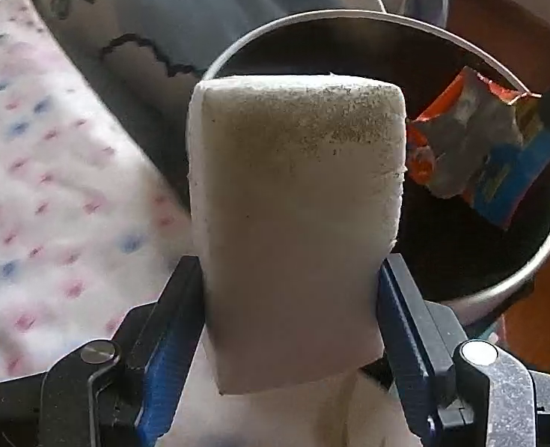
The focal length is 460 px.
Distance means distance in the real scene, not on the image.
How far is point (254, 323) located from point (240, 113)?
0.049m

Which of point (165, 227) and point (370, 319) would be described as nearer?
point (370, 319)

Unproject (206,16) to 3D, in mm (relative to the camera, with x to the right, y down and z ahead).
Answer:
(-57, -167, 349)

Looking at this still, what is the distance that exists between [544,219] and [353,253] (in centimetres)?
15.7

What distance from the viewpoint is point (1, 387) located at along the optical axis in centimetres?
7.5

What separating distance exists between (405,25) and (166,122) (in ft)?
0.680

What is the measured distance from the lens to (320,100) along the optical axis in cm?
9.4

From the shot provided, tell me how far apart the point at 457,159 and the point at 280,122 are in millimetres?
105

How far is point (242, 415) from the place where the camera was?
0.160m

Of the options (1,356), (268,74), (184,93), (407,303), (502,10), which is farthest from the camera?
(502,10)

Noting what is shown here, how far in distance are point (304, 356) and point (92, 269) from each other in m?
0.116

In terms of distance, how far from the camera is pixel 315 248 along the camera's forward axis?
0.104m

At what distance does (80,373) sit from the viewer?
0.075 meters

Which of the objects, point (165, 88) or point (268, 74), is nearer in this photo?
point (268, 74)

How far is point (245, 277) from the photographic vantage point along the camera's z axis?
0.336 feet

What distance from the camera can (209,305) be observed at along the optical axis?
107 mm

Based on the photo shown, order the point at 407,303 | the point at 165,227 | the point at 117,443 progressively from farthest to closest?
the point at 165,227 > the point at 407,303 > the point at 117,443

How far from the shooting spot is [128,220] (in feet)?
0.674

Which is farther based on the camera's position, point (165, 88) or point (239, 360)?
point (165, 88)

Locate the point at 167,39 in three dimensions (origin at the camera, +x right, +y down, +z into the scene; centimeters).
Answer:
(-8.9, -14.7, 34.6)

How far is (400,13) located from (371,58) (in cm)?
18.1

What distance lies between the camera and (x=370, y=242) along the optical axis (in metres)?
0.108

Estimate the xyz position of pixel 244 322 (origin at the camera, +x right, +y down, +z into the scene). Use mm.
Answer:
(-7, 23, 107)
